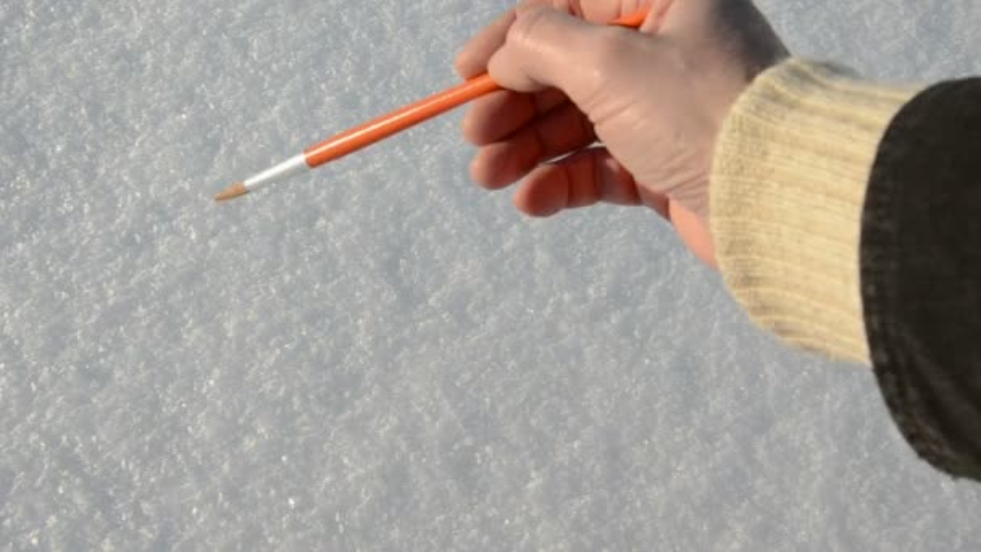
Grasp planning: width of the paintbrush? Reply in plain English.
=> 0.008 metres
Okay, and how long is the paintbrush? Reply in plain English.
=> Around 0.175 metres long.
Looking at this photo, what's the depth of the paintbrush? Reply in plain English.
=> The depth is 0.669 metres.
